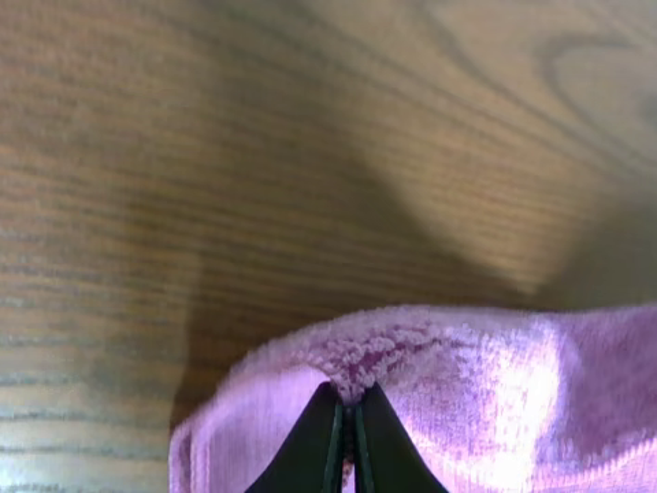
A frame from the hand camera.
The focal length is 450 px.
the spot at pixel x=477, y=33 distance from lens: 0.229 metres.
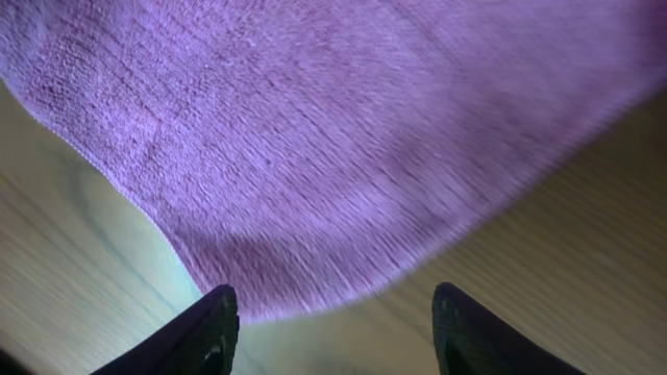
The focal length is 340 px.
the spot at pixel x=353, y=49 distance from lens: 0.153 metres.
